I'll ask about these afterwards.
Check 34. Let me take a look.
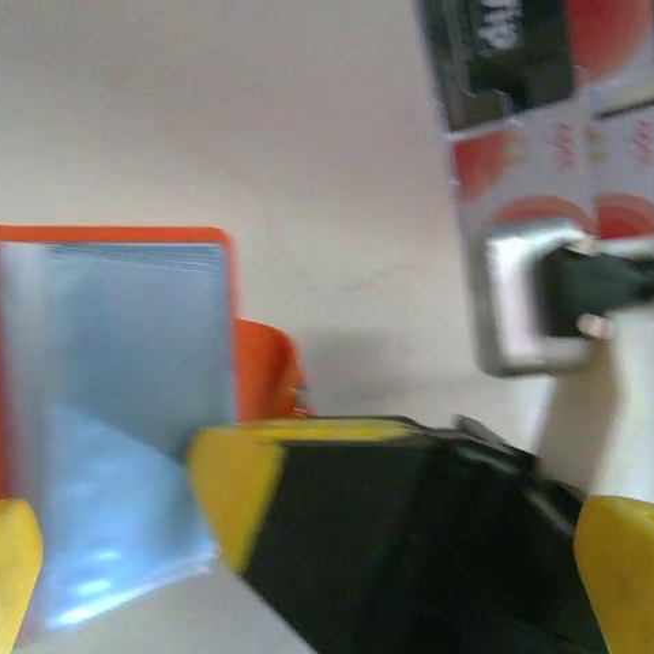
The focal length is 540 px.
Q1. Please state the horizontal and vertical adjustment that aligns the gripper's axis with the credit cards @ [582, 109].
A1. 11.9 cm right / 5.7 cm up

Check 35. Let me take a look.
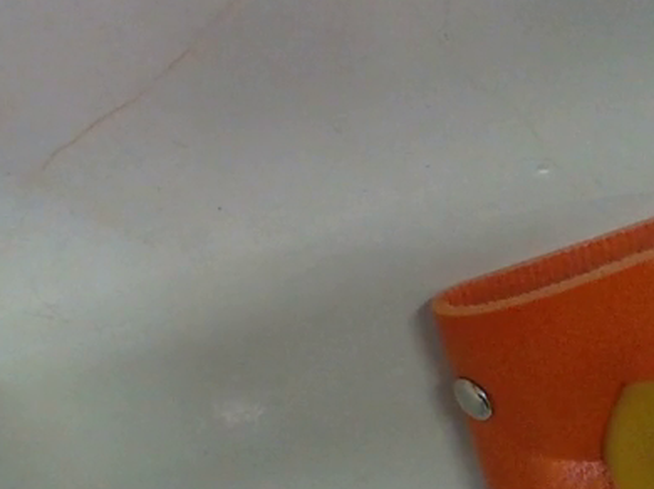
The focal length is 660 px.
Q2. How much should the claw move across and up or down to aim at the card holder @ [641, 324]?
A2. 4.7 cm right / 1.6 cm up

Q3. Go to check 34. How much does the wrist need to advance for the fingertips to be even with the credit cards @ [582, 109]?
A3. 17.5 cm

